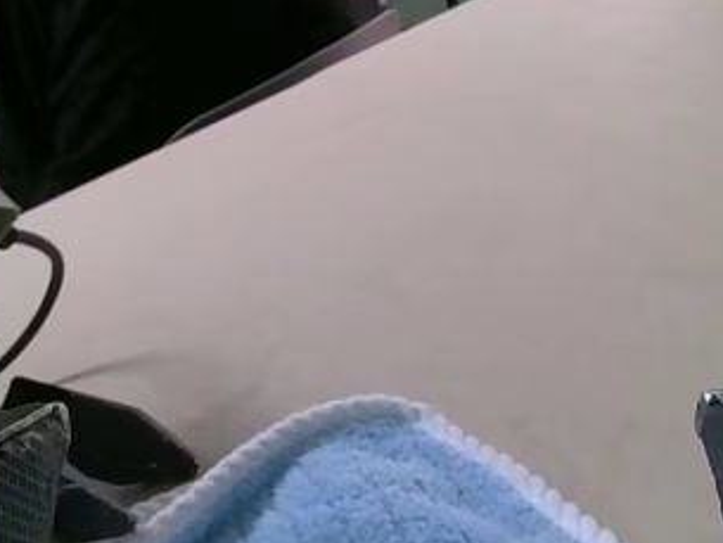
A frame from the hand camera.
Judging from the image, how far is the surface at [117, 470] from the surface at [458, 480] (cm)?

12.0 centimetres

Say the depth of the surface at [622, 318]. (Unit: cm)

30.7 centimetres

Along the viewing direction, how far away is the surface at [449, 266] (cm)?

38.2 centimetres

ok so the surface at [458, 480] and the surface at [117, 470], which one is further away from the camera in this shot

the surface at [117, 470]

